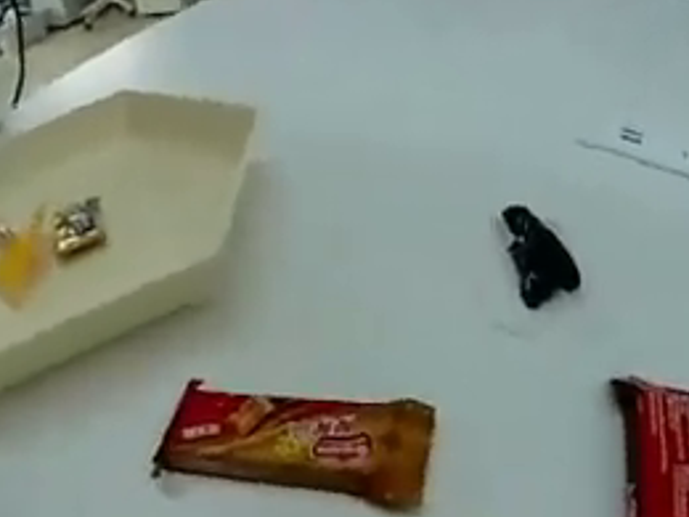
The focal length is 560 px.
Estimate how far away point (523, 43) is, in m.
0.40
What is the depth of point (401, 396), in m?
0.19
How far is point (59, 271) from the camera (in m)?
0.24
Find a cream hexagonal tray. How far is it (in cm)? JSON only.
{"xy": [162, 160], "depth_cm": 29.8}
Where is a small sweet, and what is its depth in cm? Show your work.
Position in the image: (351, 449)
Endpoints: (174, 420), (428, 459)
Span in pixels = sqrt((428 - 174)^2 + (459 - 420)^2) = 257 px
Physical span ≈ 8.1 cm
Distance = focal length * physical span / span in pixels = 560 * 8.1 / 257 = 17.6 cm
